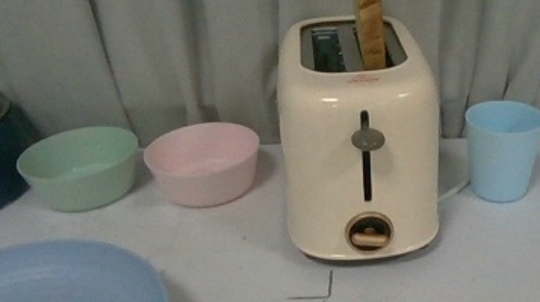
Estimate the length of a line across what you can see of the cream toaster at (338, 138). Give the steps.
True size: about 12.4 cm
Edge pixels: (282, 143), (437, 131)
Size in the image = sqrt((437 - 282)^2 + (143 - 131)^2) = 155 px
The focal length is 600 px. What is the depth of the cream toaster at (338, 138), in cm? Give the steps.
Distance = focal length * true size / size in the image = 600 * 12.4 / 155 = 48.0 cm
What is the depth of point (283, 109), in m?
0.479
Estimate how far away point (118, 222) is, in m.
0.599
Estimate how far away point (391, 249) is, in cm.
50.5
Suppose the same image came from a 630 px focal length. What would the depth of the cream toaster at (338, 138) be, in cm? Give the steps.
Distance = focal length * true size / size in the image = 630 * 12.4 / 155 = 50.4 cm
